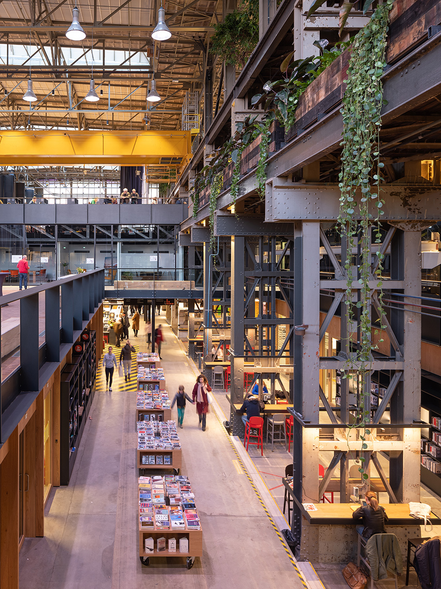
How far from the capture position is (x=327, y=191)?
274 inches

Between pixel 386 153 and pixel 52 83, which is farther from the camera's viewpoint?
pixel 52 83

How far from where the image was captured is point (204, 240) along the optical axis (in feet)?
64.9

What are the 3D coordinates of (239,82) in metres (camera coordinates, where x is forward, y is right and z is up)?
(10.09, 0.38, 4.25)

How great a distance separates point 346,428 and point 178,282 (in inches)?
725

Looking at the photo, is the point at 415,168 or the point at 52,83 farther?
the point at 52,83

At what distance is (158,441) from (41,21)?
1352cm

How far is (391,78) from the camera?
3586 mm

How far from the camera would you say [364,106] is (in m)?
3.70

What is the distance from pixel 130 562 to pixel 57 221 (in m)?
22.4

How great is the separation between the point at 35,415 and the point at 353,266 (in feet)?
17.5

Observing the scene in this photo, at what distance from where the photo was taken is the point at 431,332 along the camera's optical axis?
998 centimetres

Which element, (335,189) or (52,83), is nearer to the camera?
(335,189)

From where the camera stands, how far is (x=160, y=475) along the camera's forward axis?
1045 centimetres

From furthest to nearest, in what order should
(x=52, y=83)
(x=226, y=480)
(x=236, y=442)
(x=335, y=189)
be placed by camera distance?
(x=52, y=83), (x=236, y=442), (x=226, y=480), (x=335, y=189)

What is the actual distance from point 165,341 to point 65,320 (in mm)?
21695

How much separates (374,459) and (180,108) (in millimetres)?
24865

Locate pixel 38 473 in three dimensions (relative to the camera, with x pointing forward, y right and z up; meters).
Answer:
(7.95, -2.87, -2.82)

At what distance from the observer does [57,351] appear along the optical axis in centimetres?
658

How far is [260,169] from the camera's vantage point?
7504mm

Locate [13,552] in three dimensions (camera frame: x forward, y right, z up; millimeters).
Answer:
(5418, -2228, -2764)

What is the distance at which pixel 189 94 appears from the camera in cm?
2236

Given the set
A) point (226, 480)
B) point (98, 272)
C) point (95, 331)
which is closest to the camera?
point (226, 480)
